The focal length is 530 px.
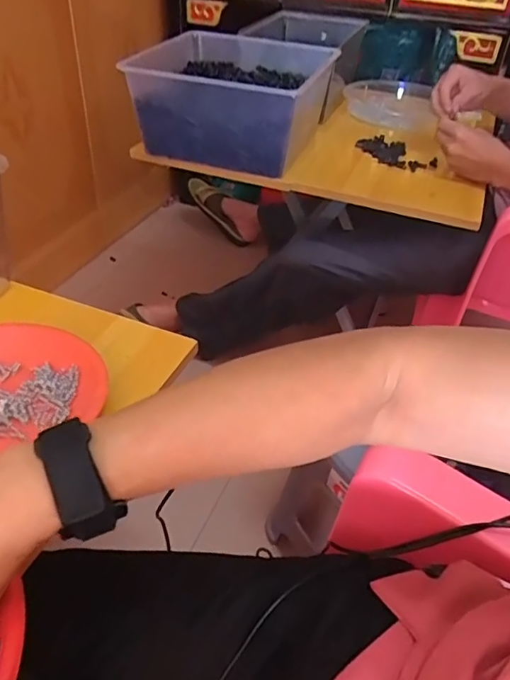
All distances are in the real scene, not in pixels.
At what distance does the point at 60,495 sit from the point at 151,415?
57mm

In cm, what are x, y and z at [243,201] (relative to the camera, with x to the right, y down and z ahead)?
(-3.5, -41.6, 159.9)

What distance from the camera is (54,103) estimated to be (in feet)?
4.261

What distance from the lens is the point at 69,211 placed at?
5.035 feet

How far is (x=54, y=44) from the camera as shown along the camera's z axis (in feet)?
3.965

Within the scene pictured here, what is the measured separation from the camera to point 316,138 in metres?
1.096

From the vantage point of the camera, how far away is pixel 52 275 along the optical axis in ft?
5.475

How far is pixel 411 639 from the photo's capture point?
1.022 ft

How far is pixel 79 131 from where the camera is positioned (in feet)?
4.518

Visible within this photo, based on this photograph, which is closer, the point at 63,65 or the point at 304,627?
the point at 304,627

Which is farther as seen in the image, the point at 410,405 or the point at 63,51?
the point at 63,51

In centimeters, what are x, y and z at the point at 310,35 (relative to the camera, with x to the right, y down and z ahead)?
(13.2, -72.2, 126.2)

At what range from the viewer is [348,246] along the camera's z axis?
0.949 meters

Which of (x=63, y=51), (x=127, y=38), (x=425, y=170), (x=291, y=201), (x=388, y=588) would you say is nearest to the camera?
(x=388, y=588)

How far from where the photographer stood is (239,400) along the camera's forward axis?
0.281m

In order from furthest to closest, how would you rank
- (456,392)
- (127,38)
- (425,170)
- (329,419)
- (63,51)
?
1. (127,38)
2. (63,51)
3. (425,170)
4. (329,419)
5. (456,392)

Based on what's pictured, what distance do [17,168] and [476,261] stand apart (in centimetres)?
113.5

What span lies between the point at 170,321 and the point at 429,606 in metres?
1.009

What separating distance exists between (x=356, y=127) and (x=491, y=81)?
0.869 feet

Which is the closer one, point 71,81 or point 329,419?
point 329,419

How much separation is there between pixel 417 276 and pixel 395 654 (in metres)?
0.725

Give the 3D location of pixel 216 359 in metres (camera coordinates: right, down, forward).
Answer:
(-0.093, 0.047, 1.280)

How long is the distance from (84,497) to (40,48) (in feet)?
4.132
